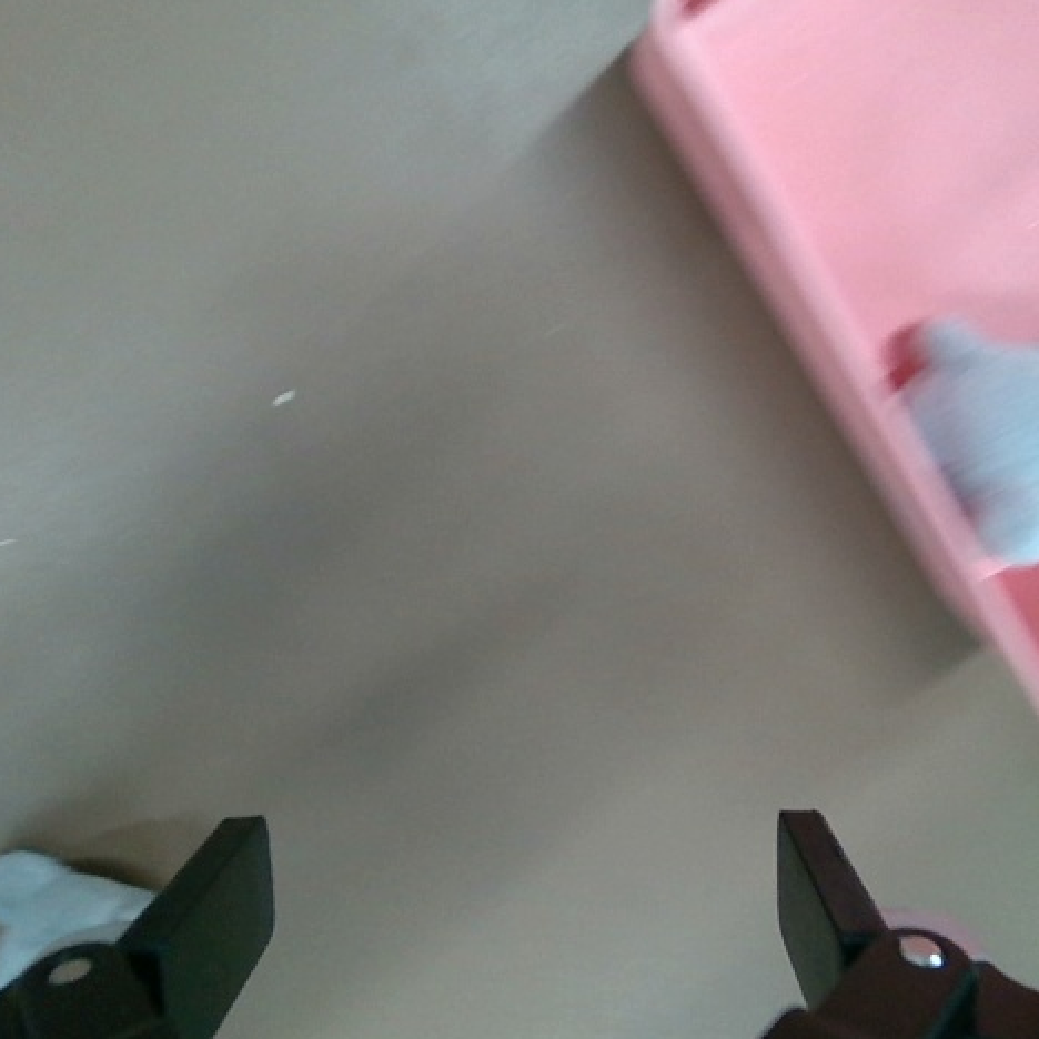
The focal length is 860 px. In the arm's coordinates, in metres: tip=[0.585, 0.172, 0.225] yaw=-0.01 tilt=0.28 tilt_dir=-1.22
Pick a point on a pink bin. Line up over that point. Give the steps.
Pink bin: pixel (911, 178)
Spot straight below the gripper: (497, 460)
Gap right in the image ≈ 0.173 m
Gap up in the image ≈ 0.113 m
Image right, in the arm's axes = (cos(yaw), sin(yaw)) = (cos(-0.01), sin(-0.01)) = (1.000, -0.010)
Image up, in the arm's axes = (-sin(yaw), cos(yaw)) = (0.010, 1.000)
Move = gap right × image right + gap up × image up = 0.173 × (1.000, -0.010) + 0.113 × (0.010, 1.000) = (0.174, 0.111) m
Goal = tip + move = (0.585, 0.172) + (0.174, 0.111) = (0.759, 0.283) m
Length of the move = √(0.174² + 0.111²) = 0.206 m
Already lined up (within 0.02 m)? 0.206 ≥ 0.02, so no
